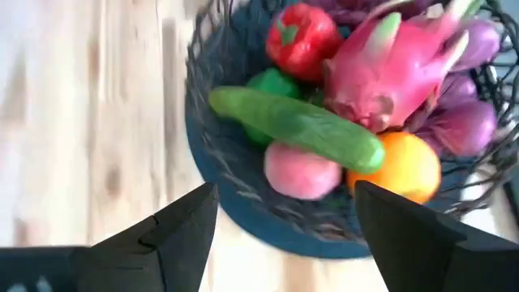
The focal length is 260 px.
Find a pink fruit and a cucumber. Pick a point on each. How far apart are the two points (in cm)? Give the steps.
Pink fruit: at (303, 174), depth ≈ 22.8 cm
Cucumber: at (300, 124), depth ≈ 20.3 cm
Gap across the image ≈ 4.2 cm
Depth gap = 22.8 − 20.3 = 2.5 cm
Distance = √(gap across the image² + depth gap²) = √(4.2² + 2.5²) = 4.9 cm
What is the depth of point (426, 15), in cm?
23.0
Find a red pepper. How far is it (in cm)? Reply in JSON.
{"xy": [305, 40], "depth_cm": 24.4}
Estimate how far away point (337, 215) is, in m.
0.253
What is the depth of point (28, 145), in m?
0.332
